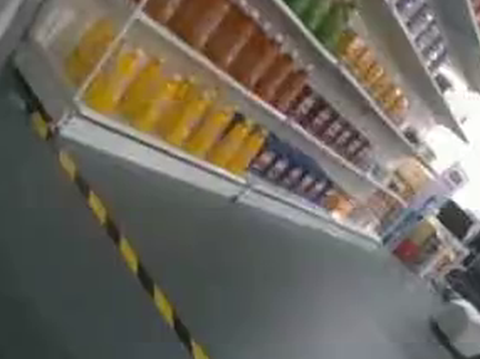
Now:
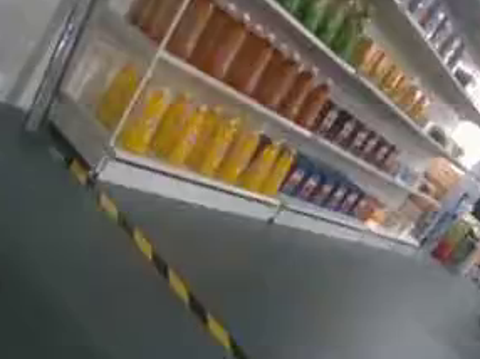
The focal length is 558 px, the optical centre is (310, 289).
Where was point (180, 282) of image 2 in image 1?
[131, 251]
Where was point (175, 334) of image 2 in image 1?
[118, 303]
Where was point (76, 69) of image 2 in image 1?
[48, 16]
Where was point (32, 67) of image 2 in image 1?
[2, 7]
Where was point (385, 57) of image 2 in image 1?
[368, 51]
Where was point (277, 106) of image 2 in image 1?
[254, 85]
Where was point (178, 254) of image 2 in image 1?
[133, 221]
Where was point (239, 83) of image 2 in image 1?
[217, 55]
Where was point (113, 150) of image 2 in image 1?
[78, 105]
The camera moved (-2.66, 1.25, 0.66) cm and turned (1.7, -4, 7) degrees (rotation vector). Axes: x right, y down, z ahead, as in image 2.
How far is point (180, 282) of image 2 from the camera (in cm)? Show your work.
Same point in image 1: (131, 251)
Lens distortion: small
Without the rotation = (131, 251) rotated by (-1.7, 4, -7) degrees = (171, 287)
Shift in x = 171 - 180 = -9 px, too small to triangulate
Depth by eye ~ 147.0 cm
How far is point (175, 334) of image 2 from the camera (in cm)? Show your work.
Same point in image 1: (118, 303)
Lens distortion: small
Without the rotation = (118, 303) rotated by (-1.7, 4, -7) degrees = (164, 340)
Shift in x = 164 - 175 = -11 px
Pixels from centre = 164 - 310 = -146 px
Depth = (focal length * move right - pixels from centre * move ahead) / shift = (558 * (-2.66) - (-146) * 0.66) / (-11) = (-1484.28 - (-96.36)) / (-11) = -1387.92 / (-11) = 126.2 cm
